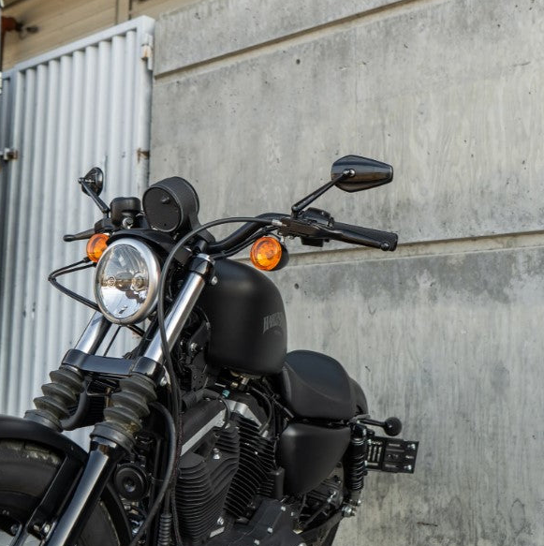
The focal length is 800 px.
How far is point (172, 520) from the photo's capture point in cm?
215

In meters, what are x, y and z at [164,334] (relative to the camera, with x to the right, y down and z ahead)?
(-0.27, 0.16, 2.01)

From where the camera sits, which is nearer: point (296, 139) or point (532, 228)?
point (532, 228)

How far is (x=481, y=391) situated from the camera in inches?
141

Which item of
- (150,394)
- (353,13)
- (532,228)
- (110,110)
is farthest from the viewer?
(110,110)

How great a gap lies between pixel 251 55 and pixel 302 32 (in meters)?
0.39

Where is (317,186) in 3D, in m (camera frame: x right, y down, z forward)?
(0.25, -0.47, 4.30)

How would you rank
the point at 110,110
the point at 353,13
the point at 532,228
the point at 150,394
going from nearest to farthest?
the point at 150,394 < the point at 532,228 < the point at 353,13 < the point at 110,110

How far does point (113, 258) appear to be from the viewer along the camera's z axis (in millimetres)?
2141

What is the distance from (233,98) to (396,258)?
1506 millimetres

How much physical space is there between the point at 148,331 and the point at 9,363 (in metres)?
4.06

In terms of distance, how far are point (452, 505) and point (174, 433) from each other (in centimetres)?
200

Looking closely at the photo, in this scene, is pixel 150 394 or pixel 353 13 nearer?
pixel 150 394

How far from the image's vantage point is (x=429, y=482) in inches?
146

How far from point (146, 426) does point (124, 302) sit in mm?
336

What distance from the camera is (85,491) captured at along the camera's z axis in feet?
6.14

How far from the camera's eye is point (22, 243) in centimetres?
589

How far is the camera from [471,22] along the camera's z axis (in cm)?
378

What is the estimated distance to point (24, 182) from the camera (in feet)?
19.4

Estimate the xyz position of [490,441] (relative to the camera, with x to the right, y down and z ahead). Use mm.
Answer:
(968, 748, 3533)

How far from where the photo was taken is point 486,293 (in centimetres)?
361

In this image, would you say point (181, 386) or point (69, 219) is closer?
point (181, 386)

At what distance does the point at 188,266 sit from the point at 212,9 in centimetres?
318
